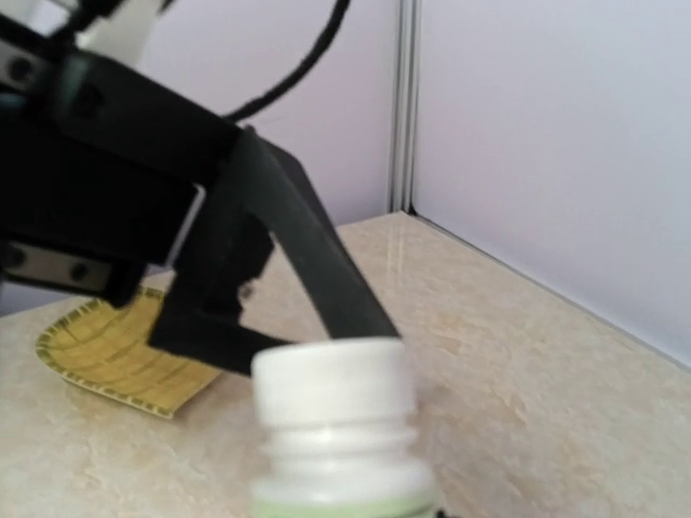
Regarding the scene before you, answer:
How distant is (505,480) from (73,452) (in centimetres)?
38.0

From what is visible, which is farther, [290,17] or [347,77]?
[347,77]

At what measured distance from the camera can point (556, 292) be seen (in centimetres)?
73.4

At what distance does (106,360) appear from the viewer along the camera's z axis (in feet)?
1.836

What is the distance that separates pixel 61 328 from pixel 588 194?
65.7 cm

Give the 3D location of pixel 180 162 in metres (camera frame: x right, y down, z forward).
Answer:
(-0.042, -0.025, 0.140)

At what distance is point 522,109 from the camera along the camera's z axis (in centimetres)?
72.7

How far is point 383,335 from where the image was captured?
110 mm

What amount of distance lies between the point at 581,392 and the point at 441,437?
0.167 metres

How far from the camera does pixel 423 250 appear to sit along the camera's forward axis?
817 mm

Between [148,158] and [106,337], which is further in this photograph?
[106,337]

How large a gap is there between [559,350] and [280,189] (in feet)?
1.788

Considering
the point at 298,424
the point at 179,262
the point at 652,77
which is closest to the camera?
the point at 298,424

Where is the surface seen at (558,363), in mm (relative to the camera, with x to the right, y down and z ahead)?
(240, 114, 575)

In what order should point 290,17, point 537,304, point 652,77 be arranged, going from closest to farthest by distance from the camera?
point 652,77 → point 537,304 → point 290,17

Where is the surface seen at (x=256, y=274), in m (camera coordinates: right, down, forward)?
(-0.024, 0.004, 0.155)

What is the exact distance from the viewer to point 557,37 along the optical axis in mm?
644

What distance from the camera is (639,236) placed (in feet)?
2.030

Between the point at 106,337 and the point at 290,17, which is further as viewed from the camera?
the point at 290,17

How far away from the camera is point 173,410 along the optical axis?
0.471 m

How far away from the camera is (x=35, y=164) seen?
0.386 feet

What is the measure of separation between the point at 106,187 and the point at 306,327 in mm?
512

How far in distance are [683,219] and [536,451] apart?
0.322 m
